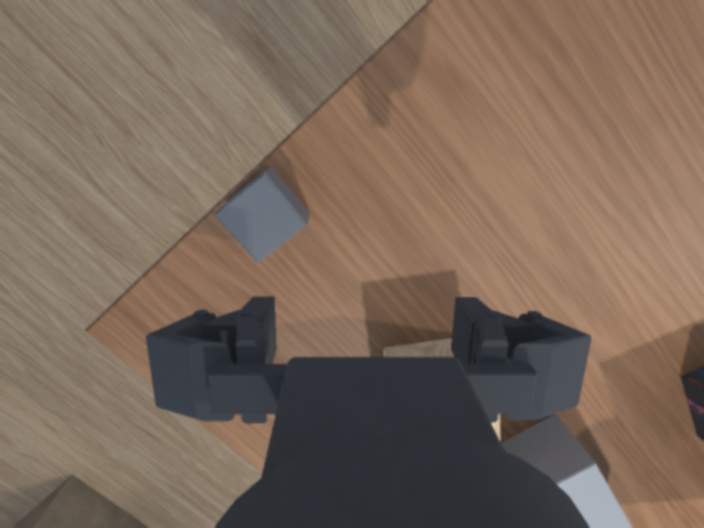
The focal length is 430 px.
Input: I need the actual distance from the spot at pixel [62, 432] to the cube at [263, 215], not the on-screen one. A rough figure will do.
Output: approx 153 centimeters
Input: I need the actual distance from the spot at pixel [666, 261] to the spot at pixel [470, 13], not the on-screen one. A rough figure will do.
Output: approx 19 centimeters
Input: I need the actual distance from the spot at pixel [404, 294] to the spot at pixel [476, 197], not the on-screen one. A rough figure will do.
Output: approx 7 centimeters
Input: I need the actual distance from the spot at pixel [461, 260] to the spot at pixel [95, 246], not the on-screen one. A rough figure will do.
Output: approx 120 centimeters
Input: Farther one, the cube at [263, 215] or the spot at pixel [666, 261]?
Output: The spot at pixel [666, 261] sits farther back.
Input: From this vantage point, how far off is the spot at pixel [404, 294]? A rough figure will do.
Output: About 27 centimeters from the camera.
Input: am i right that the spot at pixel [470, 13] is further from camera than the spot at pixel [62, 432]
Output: no
